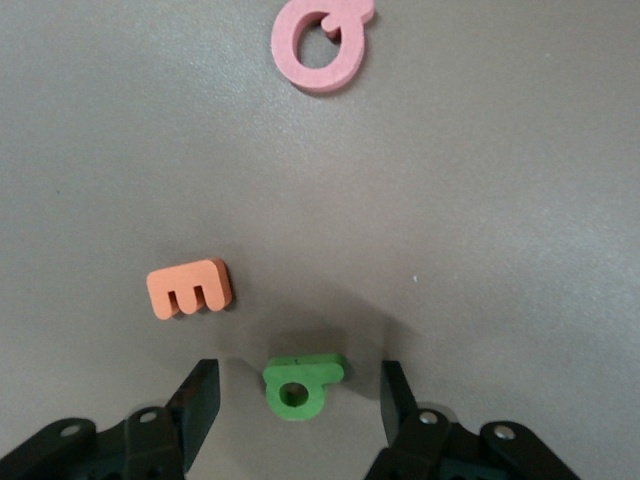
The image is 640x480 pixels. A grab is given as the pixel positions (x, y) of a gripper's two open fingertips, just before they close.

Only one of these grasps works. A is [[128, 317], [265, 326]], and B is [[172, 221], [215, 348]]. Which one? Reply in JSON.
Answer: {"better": "B", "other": "slips"}

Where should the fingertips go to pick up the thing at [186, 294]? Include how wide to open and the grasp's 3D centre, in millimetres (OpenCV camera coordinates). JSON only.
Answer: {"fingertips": [[179, 235], [206, 335]], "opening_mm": 43, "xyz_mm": [-54, 17, 160]}

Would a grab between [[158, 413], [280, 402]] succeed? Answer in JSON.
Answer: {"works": false, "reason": "finger_hits_object"}

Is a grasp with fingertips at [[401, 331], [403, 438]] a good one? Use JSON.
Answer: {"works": false, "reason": "misses"}

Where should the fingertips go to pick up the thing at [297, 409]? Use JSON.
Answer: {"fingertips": [[302, 330], [314, 435]]}

